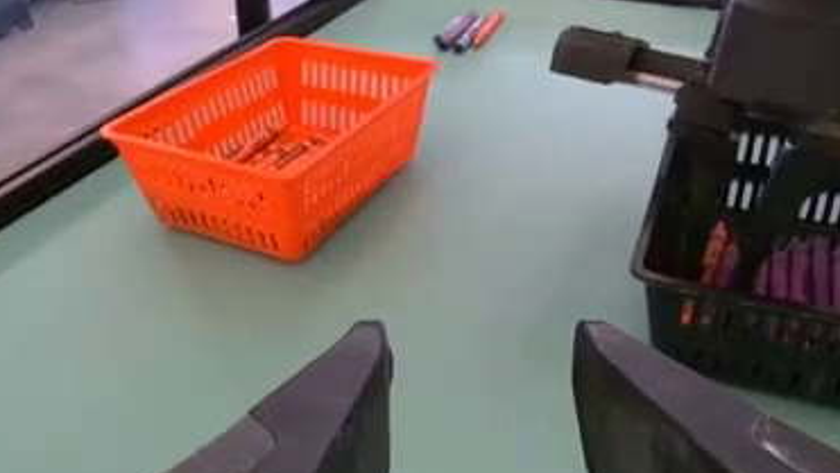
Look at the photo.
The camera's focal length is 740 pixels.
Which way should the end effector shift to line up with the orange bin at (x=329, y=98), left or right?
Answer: left
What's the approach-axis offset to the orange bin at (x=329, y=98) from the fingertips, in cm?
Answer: 37
